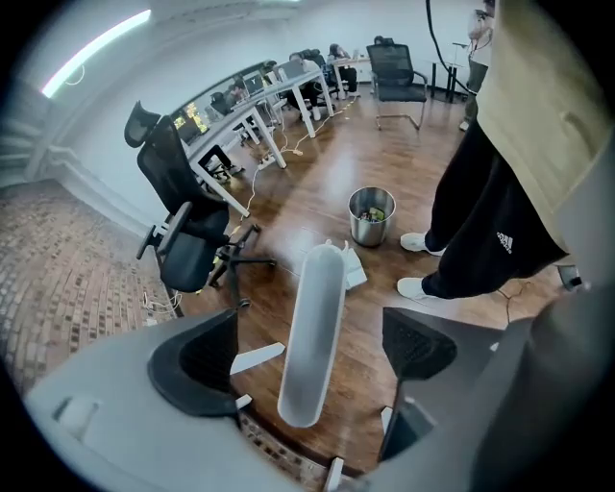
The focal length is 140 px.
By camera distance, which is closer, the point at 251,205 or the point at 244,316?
the point at 244,316

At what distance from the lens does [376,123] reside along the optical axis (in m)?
1.473

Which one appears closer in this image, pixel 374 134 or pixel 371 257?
pixel 371 257

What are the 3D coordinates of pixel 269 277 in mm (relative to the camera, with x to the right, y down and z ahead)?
(-296, 265, 1016)

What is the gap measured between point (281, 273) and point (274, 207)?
0.642 m

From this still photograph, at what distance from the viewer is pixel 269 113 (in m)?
2.173

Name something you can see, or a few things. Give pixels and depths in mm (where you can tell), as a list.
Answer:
- metal trash can (372, 216): 913 mm
- handle (314, 327)
- pan (351, 271): 788 mm

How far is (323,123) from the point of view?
5.970ft

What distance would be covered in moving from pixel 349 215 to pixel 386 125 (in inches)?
57.96

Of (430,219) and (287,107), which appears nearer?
(430,219)

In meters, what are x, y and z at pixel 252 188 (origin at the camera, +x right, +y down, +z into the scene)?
(-0.676, -0.609, 1.573)

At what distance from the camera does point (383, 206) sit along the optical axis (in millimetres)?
810

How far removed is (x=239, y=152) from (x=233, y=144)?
30.53 inches

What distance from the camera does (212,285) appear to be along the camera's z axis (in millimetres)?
1083

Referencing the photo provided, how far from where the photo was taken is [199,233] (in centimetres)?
53.8

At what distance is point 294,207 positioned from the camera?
123.3cm

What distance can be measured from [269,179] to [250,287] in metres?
1.180

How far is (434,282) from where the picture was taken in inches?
19.34
